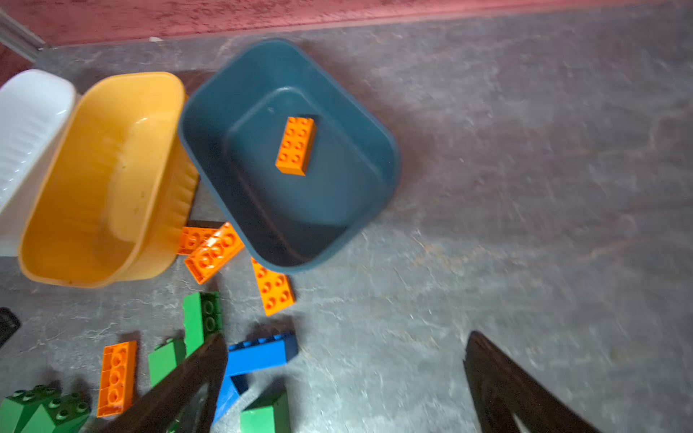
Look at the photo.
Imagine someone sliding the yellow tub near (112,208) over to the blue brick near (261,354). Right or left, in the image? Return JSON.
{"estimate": "right"}
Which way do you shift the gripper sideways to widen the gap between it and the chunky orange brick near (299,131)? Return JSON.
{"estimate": "right"}
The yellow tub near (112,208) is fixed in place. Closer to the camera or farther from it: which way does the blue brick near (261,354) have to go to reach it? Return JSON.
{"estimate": "farther"}
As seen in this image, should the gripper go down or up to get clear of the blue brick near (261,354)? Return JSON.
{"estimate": "up"}
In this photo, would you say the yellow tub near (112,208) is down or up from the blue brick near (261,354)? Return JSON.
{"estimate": "up"}
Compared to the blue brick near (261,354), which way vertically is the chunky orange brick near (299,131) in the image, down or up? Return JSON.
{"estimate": "up"}
